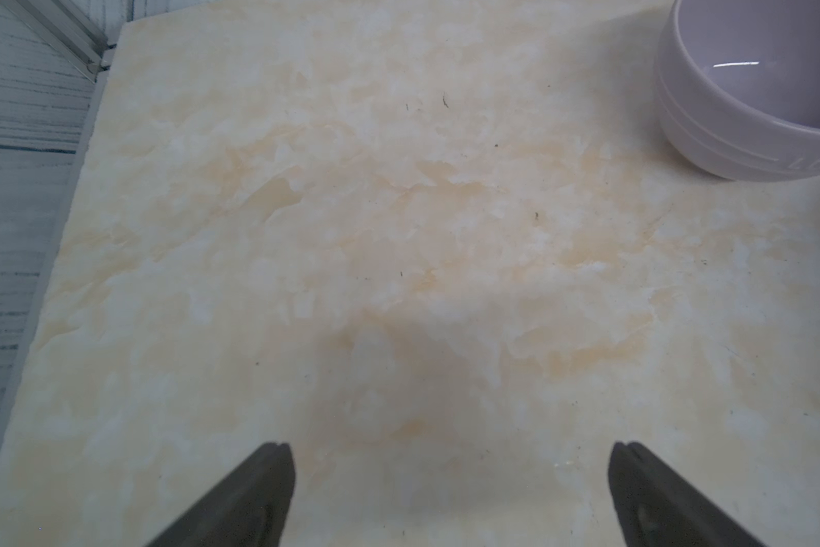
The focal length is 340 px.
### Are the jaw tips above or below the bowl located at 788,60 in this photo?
In the photo, the jaw tips are below the bowl located at 788,60.

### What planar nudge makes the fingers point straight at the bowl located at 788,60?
Shift 7 inches right and 4 inches up.

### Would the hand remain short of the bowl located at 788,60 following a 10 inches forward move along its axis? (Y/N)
N.

